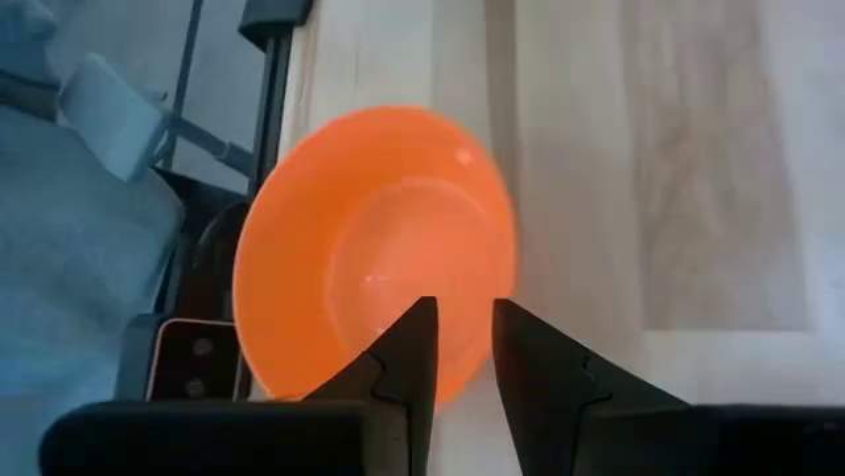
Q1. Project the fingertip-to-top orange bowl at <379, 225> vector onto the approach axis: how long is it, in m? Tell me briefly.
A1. Something like 0.084 meters.

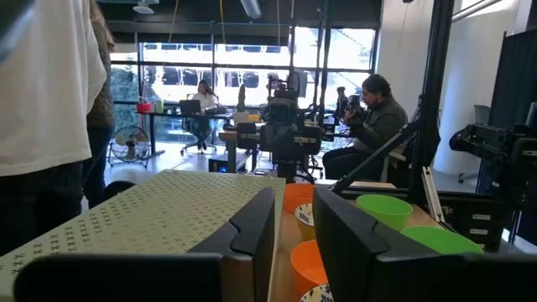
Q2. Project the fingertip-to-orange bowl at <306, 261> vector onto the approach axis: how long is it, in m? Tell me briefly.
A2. Something like 0.247 meters.

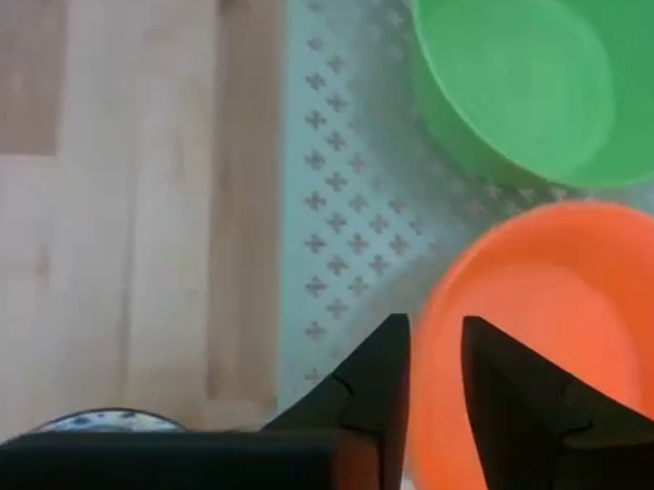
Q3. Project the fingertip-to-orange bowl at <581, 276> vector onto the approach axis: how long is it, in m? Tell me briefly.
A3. Something like 0.064 meters.

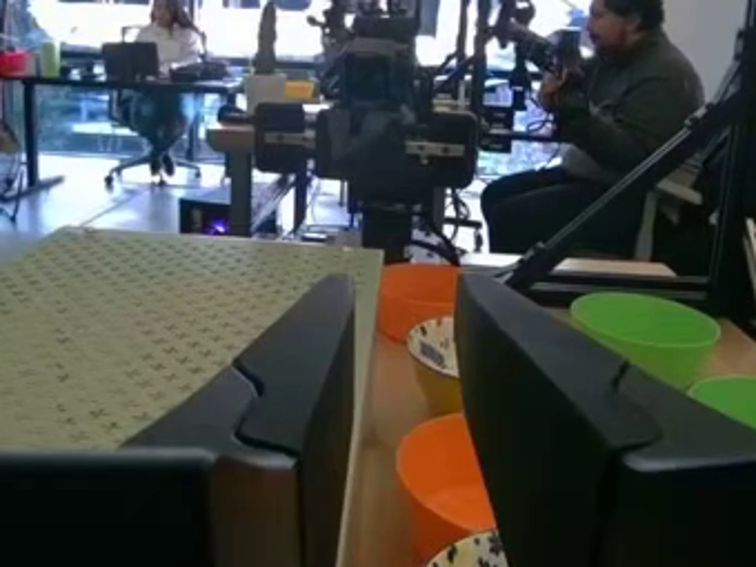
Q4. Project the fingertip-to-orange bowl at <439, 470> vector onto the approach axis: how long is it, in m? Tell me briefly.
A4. Something like 0.246 meters.

